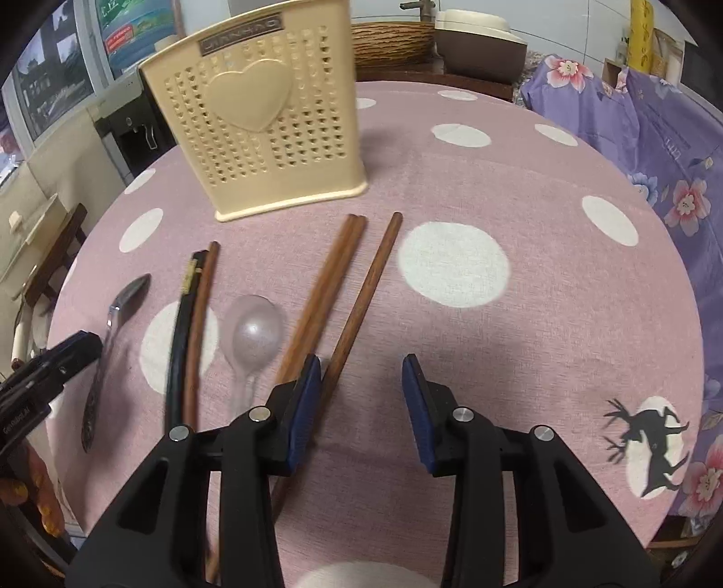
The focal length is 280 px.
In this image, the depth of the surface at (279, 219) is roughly 204 mm.
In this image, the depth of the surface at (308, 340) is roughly 136 mm.
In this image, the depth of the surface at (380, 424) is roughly 115 mm.
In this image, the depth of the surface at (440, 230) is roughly 180 mm.
